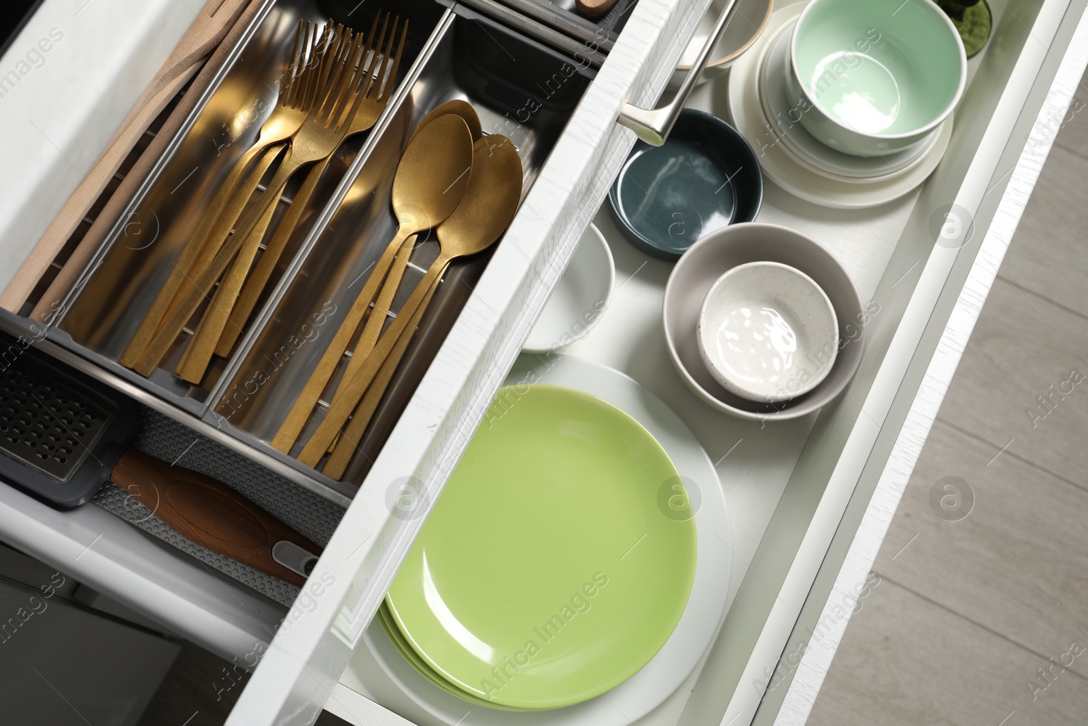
Where along the depth axis is the gold fork seen at (256, 235), counting from the camera?
[A] 1069mm [B] 505mm
=> B
the light green plate seen at (547, 555) broader than 100mm
[A] No [B] Yes
=> B
Planning a pinch grasp on the gray bowl seen at (756, 250): how wide is it?
[A] 278mm [B] 29mm [C] 61mm [D] 131mm
=> D
So how far away from us is the light green plate seen at (547, 555) in this picture?
[A] 540mm [B] 337mm
=> A
distance camera the white plate seen at (806, 141)
[A] 577mm [B] 1022mm
=> A
